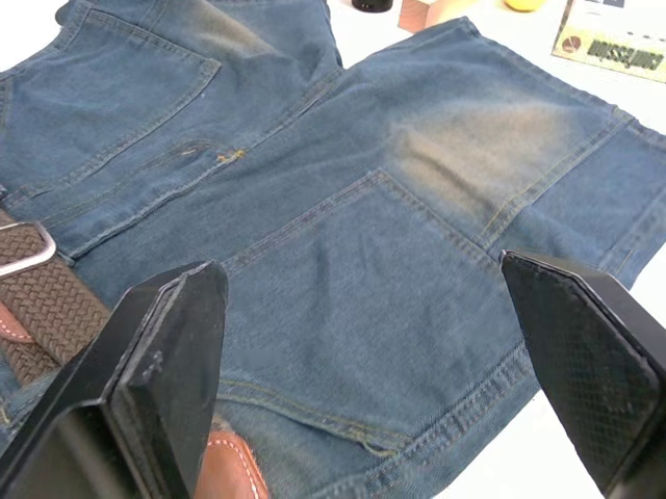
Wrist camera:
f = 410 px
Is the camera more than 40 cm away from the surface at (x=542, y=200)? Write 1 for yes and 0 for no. 0
